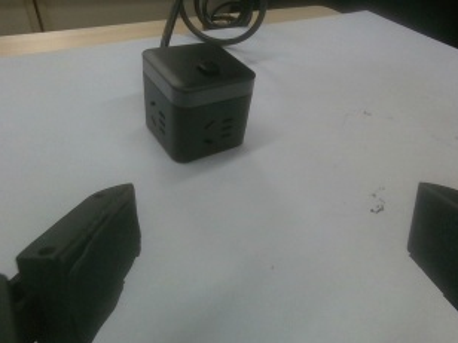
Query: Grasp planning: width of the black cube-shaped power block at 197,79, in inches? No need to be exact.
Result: 3
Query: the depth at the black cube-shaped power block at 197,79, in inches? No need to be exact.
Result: 8
